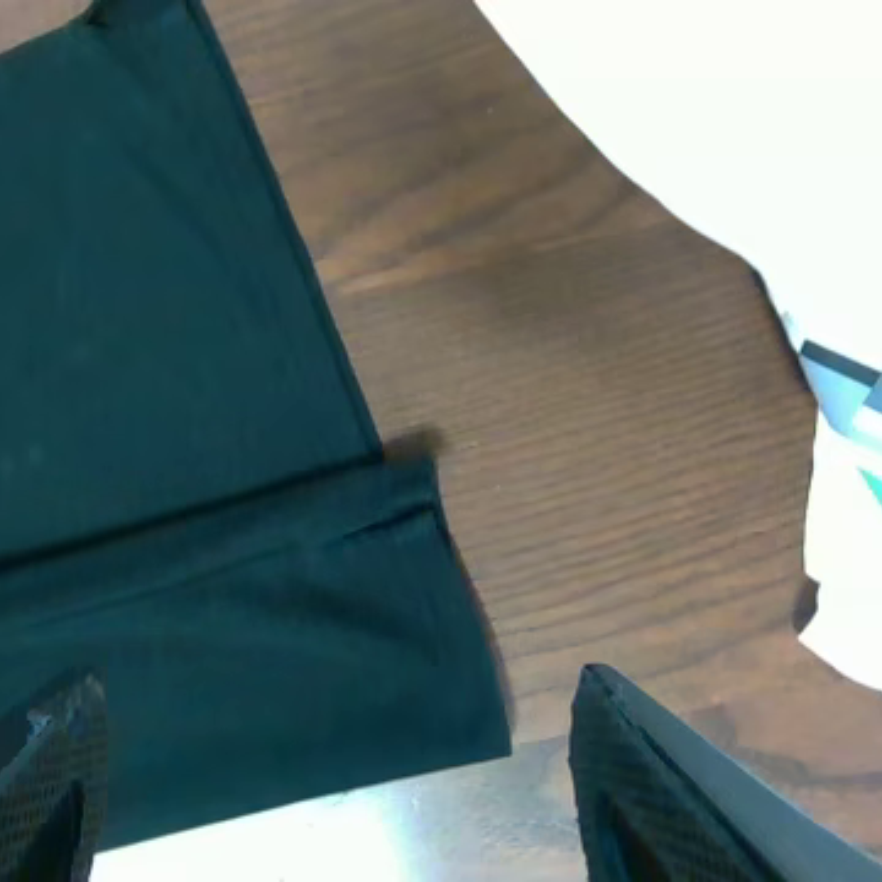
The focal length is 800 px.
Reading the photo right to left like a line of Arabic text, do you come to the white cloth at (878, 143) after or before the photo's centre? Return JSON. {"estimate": "before"}
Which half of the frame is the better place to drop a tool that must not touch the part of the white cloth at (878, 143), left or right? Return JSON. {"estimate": "left"}
